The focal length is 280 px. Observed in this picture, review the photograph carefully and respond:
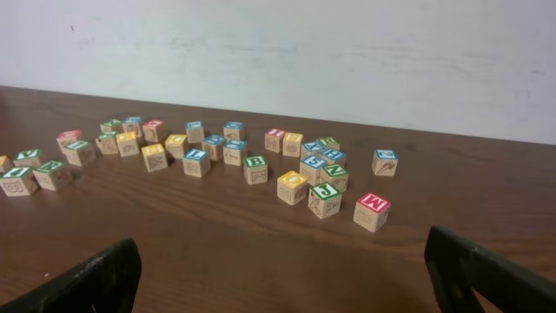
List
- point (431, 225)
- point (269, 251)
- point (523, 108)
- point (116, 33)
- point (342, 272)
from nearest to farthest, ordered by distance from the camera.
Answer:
point (342, 272) → point (269, 251) → point (431, 225) → point (523, 108) → point (116, 33)

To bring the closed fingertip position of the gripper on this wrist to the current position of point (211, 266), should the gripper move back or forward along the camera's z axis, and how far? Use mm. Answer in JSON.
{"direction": "forward", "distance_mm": 199}

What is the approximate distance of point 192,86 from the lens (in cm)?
66.8

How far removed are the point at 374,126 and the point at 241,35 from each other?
0.338 meters

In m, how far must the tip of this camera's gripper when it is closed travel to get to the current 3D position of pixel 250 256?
0.224

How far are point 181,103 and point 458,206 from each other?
0.612 meters

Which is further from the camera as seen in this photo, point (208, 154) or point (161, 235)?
point (208, 154)

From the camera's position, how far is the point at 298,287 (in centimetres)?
27.3

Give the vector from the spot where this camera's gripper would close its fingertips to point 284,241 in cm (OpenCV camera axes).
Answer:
(1.1, 6.4, 22.9)

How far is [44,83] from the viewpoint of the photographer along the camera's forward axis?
782 mm

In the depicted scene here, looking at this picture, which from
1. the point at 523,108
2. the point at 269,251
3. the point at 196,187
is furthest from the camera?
the point at 523,108

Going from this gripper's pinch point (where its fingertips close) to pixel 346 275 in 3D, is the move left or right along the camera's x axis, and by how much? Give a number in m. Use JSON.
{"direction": "right", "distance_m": 0.072}

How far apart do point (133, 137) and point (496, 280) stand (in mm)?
508

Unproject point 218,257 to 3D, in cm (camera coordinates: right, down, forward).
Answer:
(-6.1, 11.1, 30.3)

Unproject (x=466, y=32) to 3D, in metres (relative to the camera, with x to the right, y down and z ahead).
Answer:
(0.329, -0.211, 0.481)

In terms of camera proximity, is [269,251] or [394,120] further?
[394,120]

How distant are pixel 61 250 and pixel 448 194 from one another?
495 mm

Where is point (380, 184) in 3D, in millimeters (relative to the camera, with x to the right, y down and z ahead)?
(157, 44, 418)

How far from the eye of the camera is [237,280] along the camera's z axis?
0.917 ft

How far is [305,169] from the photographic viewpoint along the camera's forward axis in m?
0.410

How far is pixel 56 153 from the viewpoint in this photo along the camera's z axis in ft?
1.604

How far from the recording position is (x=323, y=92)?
596mm

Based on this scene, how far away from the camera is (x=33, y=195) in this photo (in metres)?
0.389

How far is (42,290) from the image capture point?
0.064m

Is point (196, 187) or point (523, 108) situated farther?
point (523, 108)

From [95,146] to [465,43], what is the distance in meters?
0.684

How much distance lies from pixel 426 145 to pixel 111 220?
52.8cm
